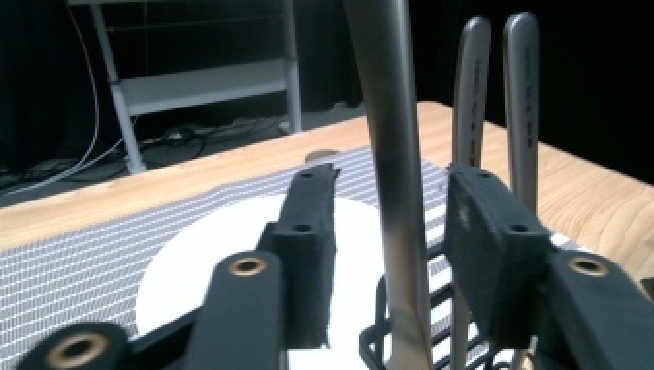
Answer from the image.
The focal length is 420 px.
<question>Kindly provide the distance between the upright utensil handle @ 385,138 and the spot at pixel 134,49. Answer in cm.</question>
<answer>approximately 194.4 centimeters</answer>
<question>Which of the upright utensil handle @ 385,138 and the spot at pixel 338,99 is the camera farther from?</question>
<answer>the spot at pixel 338,99</answer>
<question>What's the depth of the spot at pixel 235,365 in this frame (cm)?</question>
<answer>approximately 5.2 centimeters</answer>
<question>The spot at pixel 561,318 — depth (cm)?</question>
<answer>approximately 6.1 centimeters</answer>
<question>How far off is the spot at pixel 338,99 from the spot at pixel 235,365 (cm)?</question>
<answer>approximately 243.2 centimeters</answer>
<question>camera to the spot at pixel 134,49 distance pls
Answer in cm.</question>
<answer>approximately 176.3 centimeters</answer>
